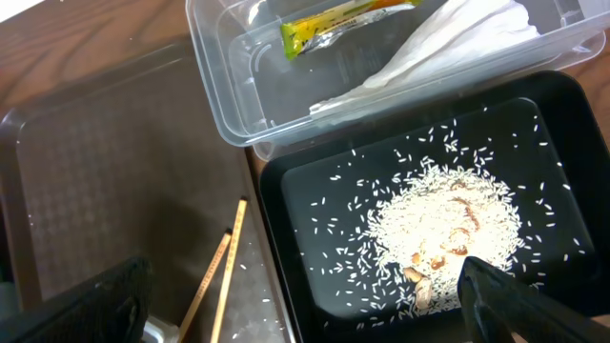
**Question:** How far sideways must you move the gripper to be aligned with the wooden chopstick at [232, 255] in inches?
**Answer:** left by 2.9 in

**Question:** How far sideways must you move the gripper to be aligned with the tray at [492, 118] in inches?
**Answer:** right by 6.8 in

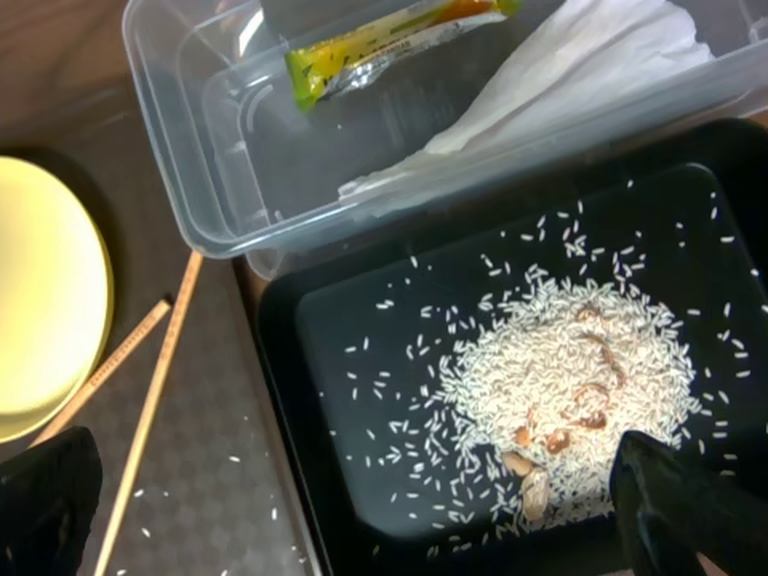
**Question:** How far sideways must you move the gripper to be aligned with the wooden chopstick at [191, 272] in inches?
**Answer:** left by 4.0 in

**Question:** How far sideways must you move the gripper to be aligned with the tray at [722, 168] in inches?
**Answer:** right by 7.8 in

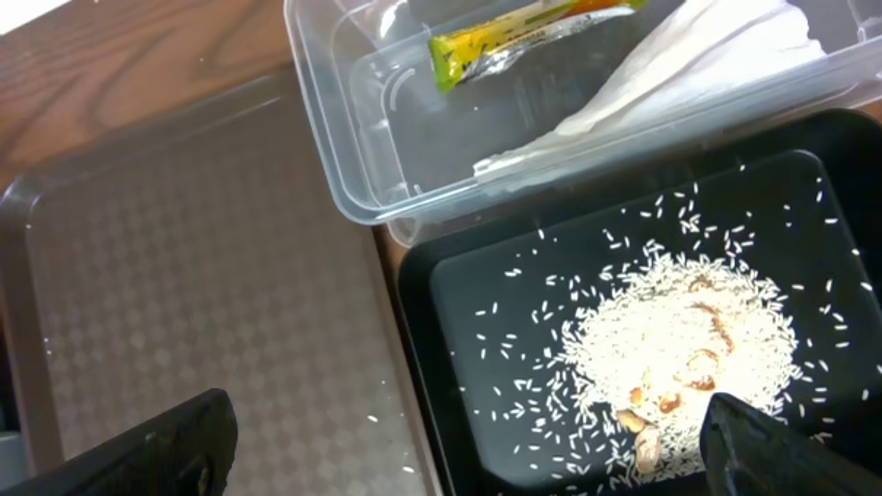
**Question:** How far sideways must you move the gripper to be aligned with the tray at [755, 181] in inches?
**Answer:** right by 6.9 in

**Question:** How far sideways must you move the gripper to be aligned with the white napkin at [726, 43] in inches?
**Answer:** right by 6.0 in

